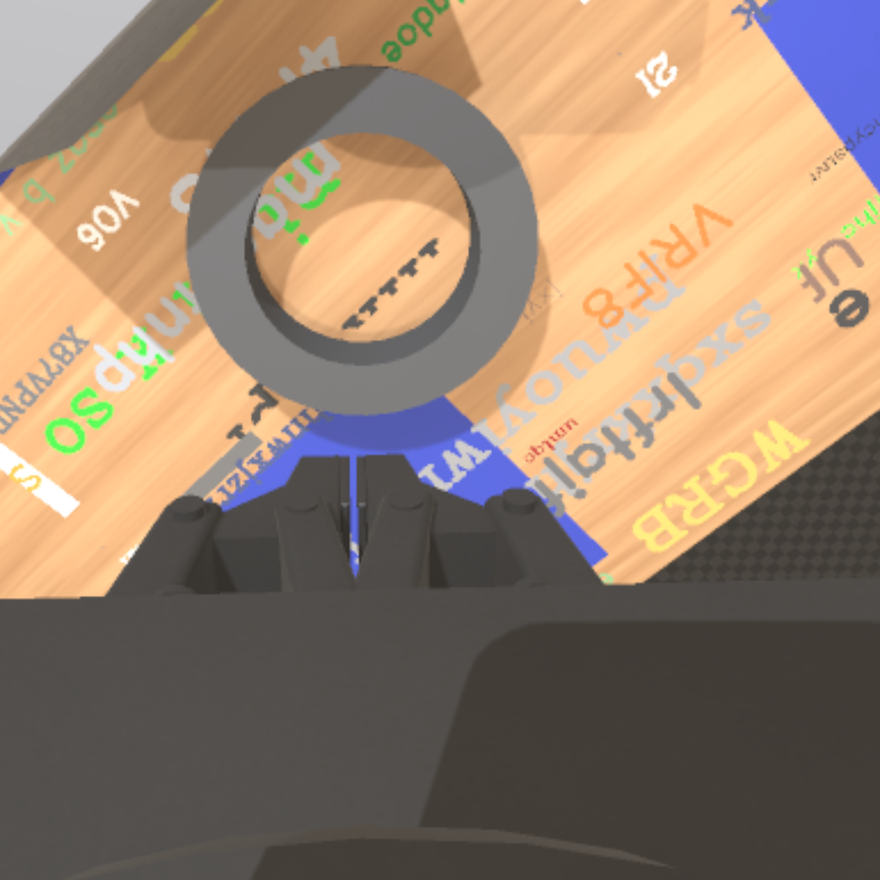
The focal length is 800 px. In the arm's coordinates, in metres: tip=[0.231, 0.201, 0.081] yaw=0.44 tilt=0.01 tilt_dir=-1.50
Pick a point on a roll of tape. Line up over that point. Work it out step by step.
Roll of tape: pixel (410, 353)
Going straight down, the gripper lands at: (350, 246)
Offset right in the picture: about 0.020 m
Offset up in the picture: about -0.032 m
Picture right, in the arm's axes = (cos(yaw), sin(yaw)) = (cos(0.44), sin(0.44)) = (0.905, 0.426)
Picture up, in the arm's axes = (-sin(yaw), cos(yaw)) = (-0.426, 0.905)
Move = offset right * picture right + offset up * picture up = 0.020 * (0.905, 0.426) + (-0.032) * (-0.426, 0.905) = (0.032, -0.020) m
Goal = tip + move = (0.231, 0.201) + (0.032, -0.020) = (0.263, 0.181) m
Distance to move = sqrt(0.032^2 + (-0.020)^2) = 0.038 m
Lined up to begin with (within 0.02 m)? 0.038 >= 0.02, so no
